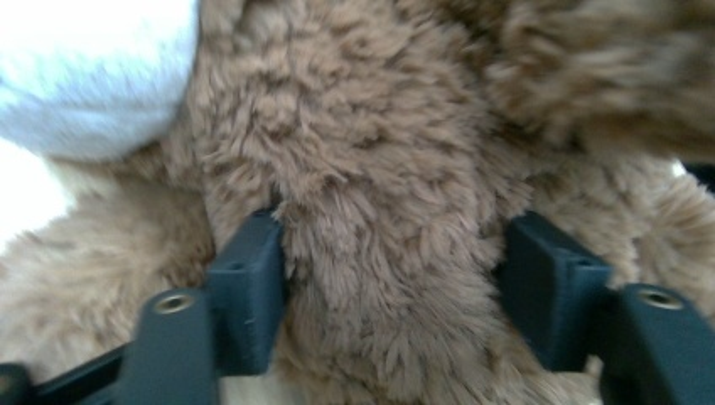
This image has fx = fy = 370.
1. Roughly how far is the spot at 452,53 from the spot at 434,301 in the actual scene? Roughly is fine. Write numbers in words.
Fifty-eight millimetres
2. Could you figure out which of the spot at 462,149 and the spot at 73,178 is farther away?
The spot at 73,178
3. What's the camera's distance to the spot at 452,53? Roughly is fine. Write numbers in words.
Eighty-three millimetres
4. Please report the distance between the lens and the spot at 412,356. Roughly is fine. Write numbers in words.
Eighty-nine millimetres
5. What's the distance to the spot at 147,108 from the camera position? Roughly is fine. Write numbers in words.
Eighty-five millimetres
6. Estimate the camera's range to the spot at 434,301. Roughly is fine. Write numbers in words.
Eighty-seven millimetres
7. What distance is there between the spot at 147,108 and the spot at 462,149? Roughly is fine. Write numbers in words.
Seventy-four millimetres
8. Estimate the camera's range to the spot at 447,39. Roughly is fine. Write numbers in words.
Eighty-three millimetres
